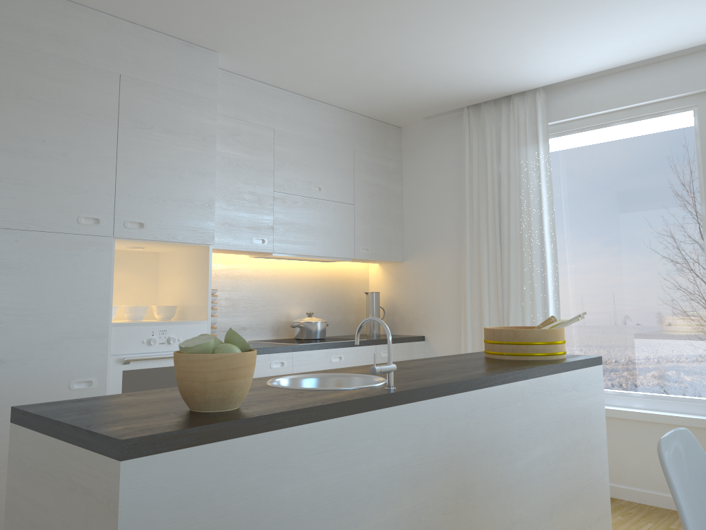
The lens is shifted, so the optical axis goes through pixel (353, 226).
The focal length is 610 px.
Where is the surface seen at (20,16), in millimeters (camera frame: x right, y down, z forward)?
(-1545, -976, 2835)

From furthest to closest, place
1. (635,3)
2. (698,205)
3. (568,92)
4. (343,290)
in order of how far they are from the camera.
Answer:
(343,290)
(568,92)
(698,205)
(635,3)

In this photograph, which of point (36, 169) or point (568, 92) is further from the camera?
point (568, 92)

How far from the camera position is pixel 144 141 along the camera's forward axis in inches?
128

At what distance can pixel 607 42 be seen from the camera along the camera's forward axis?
3.55 meters

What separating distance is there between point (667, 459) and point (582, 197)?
3047 millimetres

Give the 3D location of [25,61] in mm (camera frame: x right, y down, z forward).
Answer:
(-1522, -764, 2833)

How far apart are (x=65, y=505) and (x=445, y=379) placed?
3.96 ft

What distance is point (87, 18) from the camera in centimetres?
307

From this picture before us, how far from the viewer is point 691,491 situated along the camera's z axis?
1.43 m

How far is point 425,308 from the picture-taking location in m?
4.90

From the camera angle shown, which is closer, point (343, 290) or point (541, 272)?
point (541, 272)

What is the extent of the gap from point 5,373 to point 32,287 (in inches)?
15.1

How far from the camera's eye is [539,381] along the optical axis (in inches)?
95.8

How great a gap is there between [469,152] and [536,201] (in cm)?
68

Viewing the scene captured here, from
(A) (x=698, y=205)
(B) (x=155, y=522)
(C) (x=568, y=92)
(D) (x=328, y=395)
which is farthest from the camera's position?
(C) (x=568, y=92)

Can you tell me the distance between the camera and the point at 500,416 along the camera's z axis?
219cm

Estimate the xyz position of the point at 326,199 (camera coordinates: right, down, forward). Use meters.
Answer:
(-0.20, -0.20, 4.49)

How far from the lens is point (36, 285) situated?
2.78 metres

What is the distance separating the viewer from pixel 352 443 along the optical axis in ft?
5.35

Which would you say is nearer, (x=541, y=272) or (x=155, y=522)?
(x=155, y=522)

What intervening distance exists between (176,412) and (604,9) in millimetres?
2869

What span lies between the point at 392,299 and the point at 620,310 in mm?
1831
